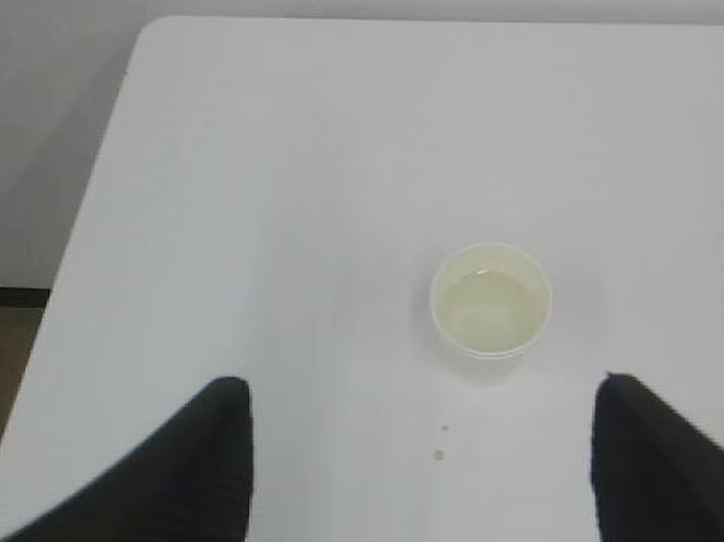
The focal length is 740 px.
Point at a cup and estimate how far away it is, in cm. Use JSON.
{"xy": [491, 311], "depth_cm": 51.1}
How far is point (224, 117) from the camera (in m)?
0.630
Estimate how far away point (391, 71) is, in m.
0.649
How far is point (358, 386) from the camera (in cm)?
50.4
